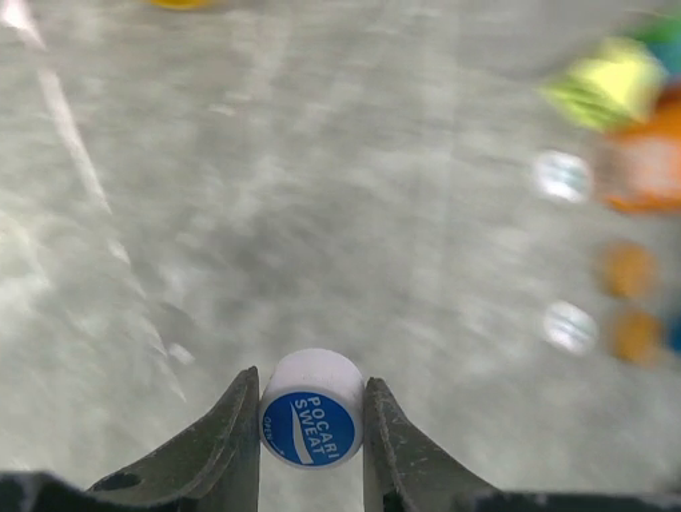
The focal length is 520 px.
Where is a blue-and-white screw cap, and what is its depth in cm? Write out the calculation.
Pixel: (311, 401)
Endpoints: (309, 468), (313, 349)
Size in the image = √((313 - 309)² + (468 - 349)²) = 119 px
True size ≈ 3.2 cm
Depth = focal length · true size / size in the image = 520 · 3.2 / 119 = 14.0 cm
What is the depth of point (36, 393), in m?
0.236
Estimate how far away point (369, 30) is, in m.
0.281
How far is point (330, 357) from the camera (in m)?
0.142
